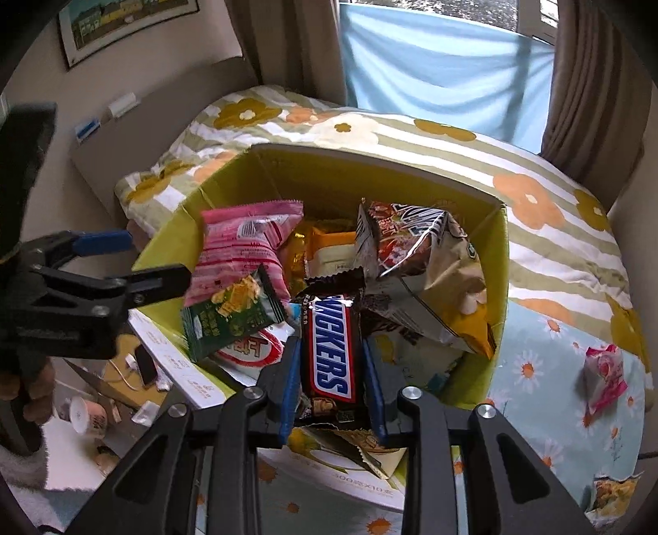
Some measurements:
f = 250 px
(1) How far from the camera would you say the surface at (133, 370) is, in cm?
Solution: 58.9 centimetres
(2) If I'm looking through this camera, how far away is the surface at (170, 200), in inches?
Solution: 24.4 inches
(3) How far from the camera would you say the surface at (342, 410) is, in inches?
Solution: 3.8 inches
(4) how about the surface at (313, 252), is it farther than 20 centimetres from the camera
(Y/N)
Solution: Y
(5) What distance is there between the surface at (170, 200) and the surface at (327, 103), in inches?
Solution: 39.5 inches
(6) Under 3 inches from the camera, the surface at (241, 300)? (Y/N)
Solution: N
